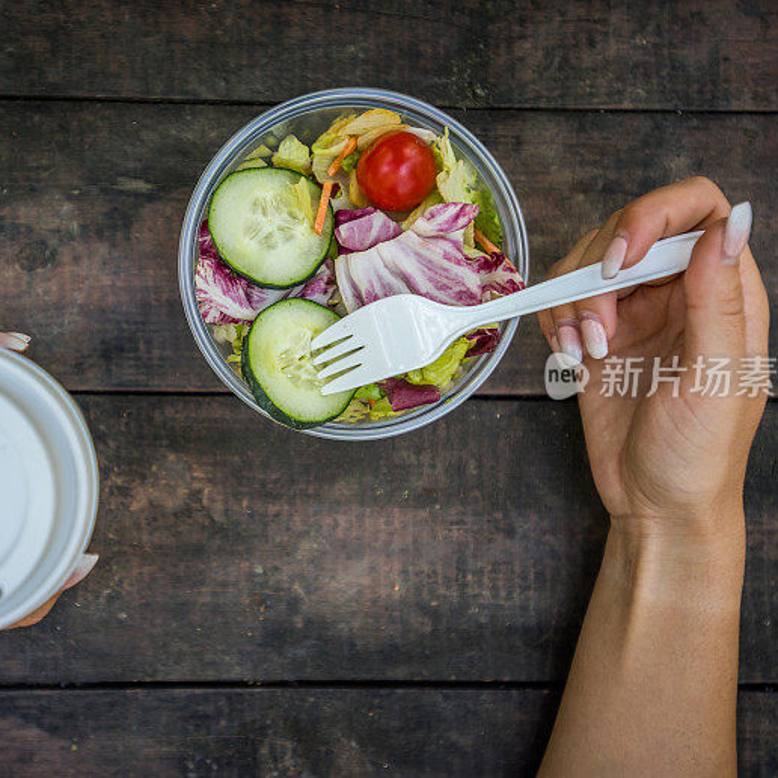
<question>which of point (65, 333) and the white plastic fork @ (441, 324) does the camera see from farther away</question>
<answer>That's point (65, 333).</answer>
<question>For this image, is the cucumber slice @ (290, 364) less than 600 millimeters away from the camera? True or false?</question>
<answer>True</answer>
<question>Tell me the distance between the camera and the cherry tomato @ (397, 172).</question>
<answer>Its depth is about 371 millimeters.</answer>
